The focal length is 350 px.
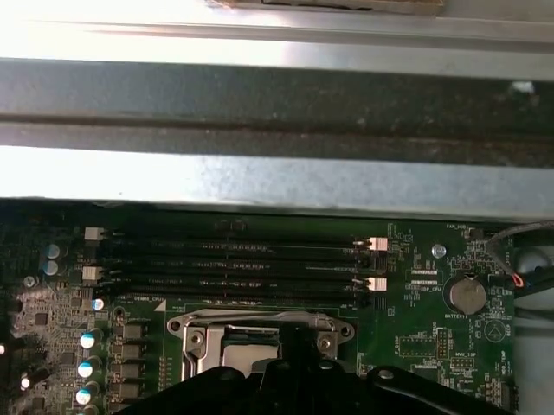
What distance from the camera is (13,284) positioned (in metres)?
0.19

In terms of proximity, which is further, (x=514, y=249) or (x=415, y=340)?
(x=514, y=249)

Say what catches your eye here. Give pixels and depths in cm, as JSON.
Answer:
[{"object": "cover", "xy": [215, 341], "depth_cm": 18.2}]

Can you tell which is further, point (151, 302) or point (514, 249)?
point (514, 249)

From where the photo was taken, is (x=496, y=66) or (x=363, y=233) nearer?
(x=363, y=233)

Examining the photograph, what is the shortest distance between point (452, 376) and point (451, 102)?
19.4cm

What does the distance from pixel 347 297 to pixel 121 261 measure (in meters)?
0.13

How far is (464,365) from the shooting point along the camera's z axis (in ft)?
0.62

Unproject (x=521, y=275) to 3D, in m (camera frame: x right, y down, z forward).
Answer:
(0.149, 0.039, 0.206)

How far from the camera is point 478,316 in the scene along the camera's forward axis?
192 millimetres

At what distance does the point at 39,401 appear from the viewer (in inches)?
7.25

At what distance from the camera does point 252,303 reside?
0.622 ft

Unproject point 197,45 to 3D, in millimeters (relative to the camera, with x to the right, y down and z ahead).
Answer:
(-51, -110, 227)

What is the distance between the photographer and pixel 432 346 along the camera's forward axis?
19.0cm

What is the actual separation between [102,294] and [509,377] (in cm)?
22.7

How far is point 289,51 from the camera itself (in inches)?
8.93

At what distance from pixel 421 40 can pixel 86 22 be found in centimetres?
22.5

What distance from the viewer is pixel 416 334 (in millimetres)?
191
